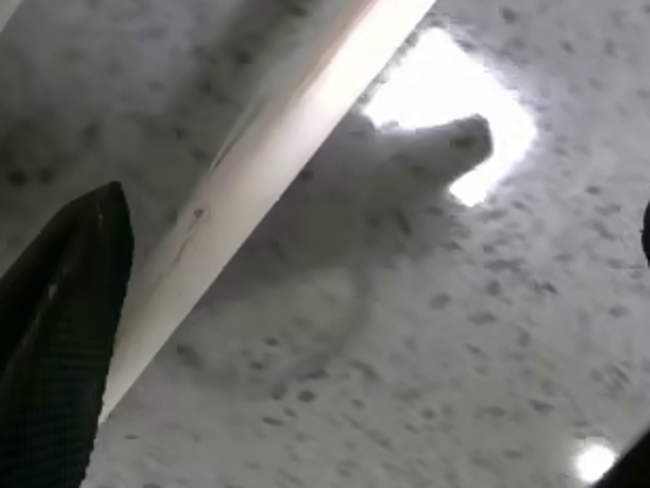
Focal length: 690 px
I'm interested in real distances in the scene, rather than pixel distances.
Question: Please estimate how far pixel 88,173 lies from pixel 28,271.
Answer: ~1.9 inches.

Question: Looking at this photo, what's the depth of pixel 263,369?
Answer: ~6.4 inches.

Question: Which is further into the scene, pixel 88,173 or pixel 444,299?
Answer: Pixel 444,299.

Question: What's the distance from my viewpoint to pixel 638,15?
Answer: ~5.9 inches.

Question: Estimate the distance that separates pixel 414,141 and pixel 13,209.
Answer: ~3.3 inches.

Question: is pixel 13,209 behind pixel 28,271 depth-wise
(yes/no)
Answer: Yes.

